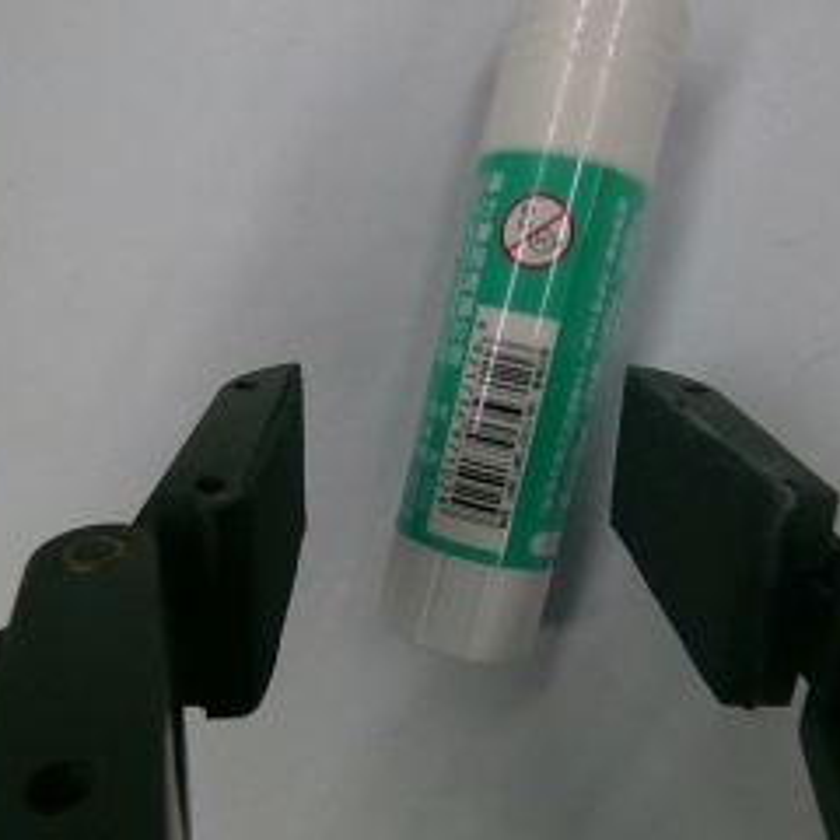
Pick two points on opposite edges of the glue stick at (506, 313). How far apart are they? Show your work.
Real size ≈ 2.4 cm
Endpoints: (448, 299), (608, 338)
Size in pixels = √((608 - 448)² + (338 - 299)²) = 165 px
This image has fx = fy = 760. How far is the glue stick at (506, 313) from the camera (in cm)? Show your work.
Distance = focal length · real size / size in pixels = 760 · 2.4 / 165 = 11.1 cm
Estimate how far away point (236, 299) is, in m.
0.144
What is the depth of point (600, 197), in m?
0.104
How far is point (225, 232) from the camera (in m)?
0.144
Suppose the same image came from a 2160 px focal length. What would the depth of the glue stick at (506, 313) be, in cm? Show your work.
Distance = focal length · real size / size in pixels = 2160 · 2.4 / 165 = 31.4 cm
